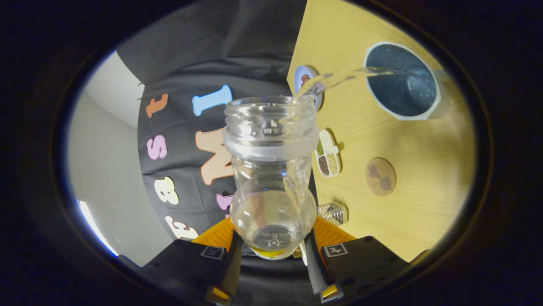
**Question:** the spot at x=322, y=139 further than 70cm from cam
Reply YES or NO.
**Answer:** NO.

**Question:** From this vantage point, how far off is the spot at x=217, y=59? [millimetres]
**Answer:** 731mm.

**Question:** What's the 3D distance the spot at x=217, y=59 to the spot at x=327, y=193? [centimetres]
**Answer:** 123.0cm.

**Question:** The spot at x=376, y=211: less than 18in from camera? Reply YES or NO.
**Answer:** YES.

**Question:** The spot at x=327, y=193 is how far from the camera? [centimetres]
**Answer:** 49.0cm.

